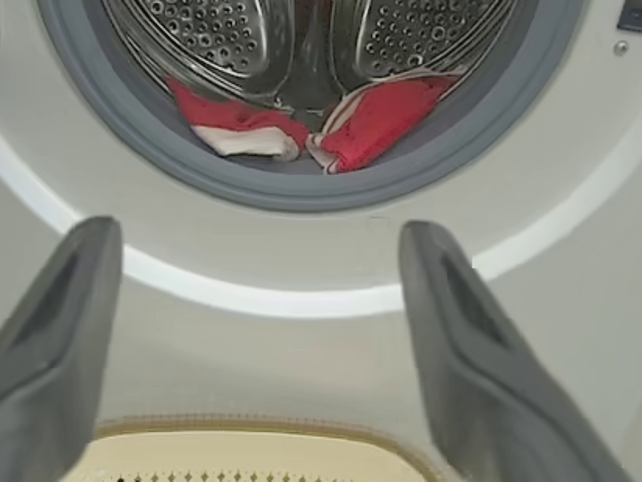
Question: Depth reading at the spot at pixel (x=248, y=476) (centimeters)?
Answer: 56.3 cm, roughly.

Question: distance from camera to the spot at pixel (x=256, y=136) (centimeters)?
Answer: 50.9 cm.

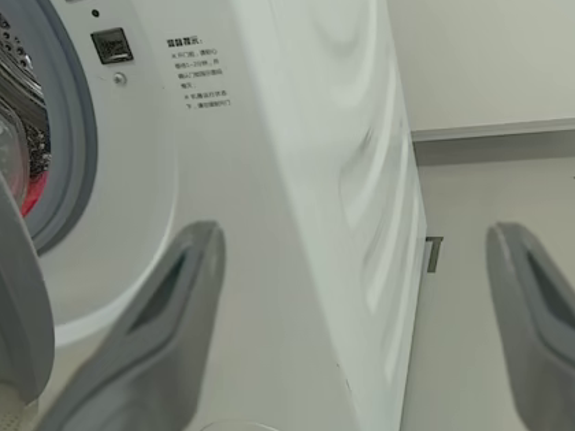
Question: Depth reading at the spot at pixel (x=266, y=147) (centimeters)?
Answer: 41.6 cm, roughly.

Question: distance from camera to the spot at pixel (x=300, y=316) (centimeters)?
Answer: 48.5 cm.

